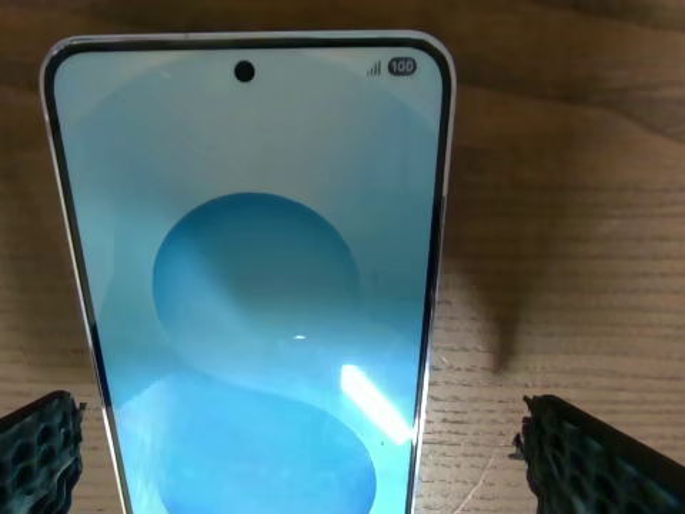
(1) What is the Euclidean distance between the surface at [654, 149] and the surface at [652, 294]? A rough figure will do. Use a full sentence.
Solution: Measured point to point, the surface at [654, 149] and the surface at [652, 294] are 32 millimetres apart.
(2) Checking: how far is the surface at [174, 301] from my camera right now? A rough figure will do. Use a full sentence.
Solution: The picture puts the surface at [174, 301] at a depth of 88 millimetres.
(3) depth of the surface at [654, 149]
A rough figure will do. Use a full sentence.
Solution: The camera sees the surface at [654, 149] at a depth of 95 millimetres.
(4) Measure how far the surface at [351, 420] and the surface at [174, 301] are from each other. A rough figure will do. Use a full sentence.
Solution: In the real scene, the surface at [351, 420] and the surface at [174, 301] are separated by 46 millimetres, point to point.
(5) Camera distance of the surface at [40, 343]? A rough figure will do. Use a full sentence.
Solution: Looking through the camera, the surface at [40, 343] is about 96 millimetres away.
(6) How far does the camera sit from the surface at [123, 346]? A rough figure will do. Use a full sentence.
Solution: The picture puts the surface at [123, 346] at a depth of 91 millimetres.
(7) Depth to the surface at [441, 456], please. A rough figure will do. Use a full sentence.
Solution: In this image, the depth of the surface at [441, 456] is roughly 117 millimetres.
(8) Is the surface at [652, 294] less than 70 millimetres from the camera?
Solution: Nope
